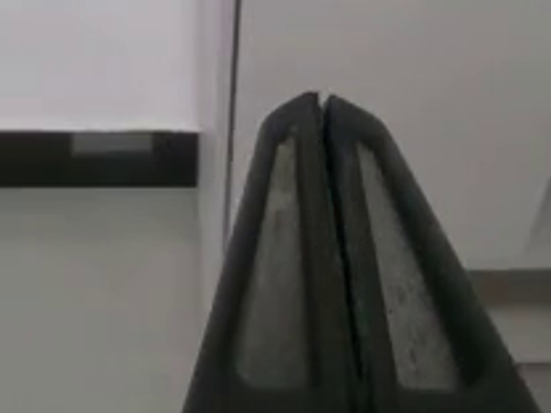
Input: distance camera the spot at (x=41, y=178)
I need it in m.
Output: The depth is 0.839 meters.
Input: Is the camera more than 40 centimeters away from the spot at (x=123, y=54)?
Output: yes
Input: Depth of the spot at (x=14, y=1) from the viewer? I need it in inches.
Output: 29.0 inches from the camera.
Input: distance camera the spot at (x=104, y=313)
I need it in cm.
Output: Roughly 75.9 centimeters.
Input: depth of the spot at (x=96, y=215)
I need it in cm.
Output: Around 82.3 centimeters.
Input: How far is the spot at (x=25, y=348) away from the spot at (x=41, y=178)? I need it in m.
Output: The distance is about 0.186 meters.
